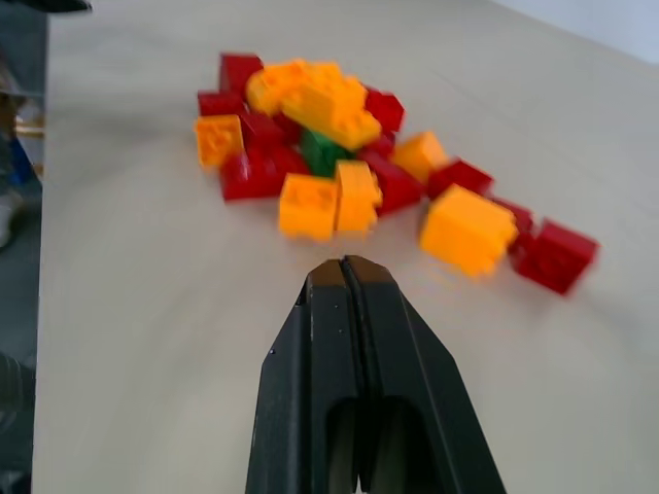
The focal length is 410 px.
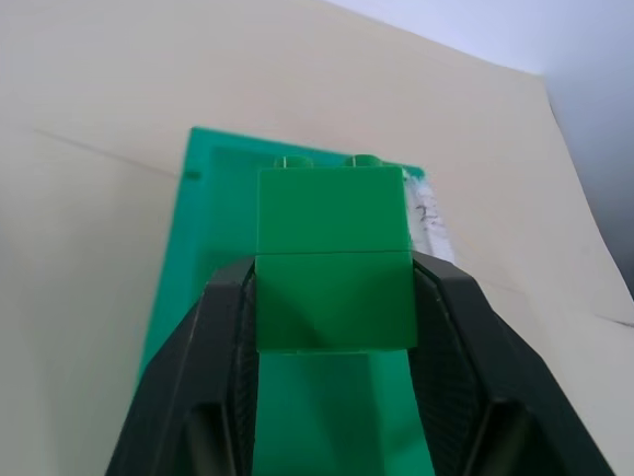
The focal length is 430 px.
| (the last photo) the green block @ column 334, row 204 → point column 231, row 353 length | 3.8 centimeters |
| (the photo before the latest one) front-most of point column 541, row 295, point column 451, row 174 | point column 541, row 295 |
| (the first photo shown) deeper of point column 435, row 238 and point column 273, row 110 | point column 273, row 110 |
